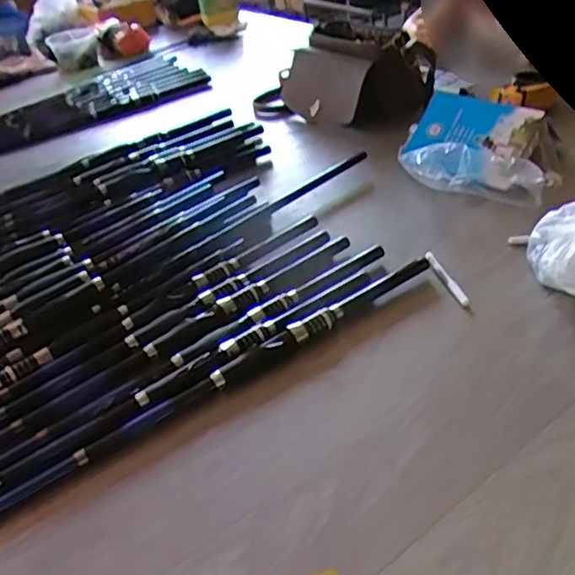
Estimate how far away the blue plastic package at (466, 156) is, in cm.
101.3
